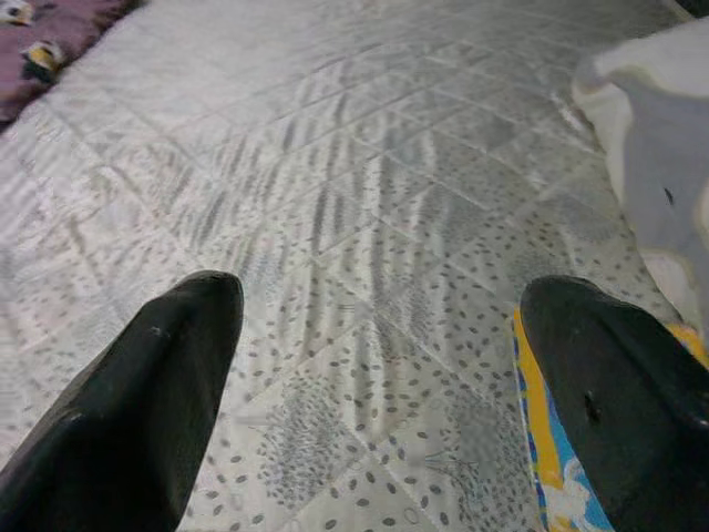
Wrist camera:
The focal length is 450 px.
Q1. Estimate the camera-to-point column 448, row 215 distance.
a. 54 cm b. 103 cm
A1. a. 54 cm

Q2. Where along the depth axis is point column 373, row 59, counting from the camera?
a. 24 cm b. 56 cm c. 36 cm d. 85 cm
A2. d. 85 cm

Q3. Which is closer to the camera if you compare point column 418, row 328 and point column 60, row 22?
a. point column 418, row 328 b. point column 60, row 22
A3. a. point column 418, row 328

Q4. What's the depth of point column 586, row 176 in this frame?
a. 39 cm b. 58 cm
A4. b. 58 cm

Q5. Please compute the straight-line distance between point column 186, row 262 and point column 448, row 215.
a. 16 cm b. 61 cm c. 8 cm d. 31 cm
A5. d. 31 cm

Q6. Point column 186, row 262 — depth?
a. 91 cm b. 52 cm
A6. b. 52 cm

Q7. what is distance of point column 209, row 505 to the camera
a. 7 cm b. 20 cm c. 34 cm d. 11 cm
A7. c. 34 cm

